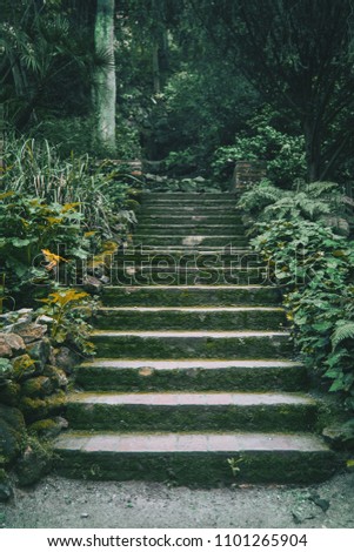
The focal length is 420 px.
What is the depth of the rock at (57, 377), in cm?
292.4
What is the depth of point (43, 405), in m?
2.70
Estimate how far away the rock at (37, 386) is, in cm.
268.8
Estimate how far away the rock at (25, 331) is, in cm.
283.6
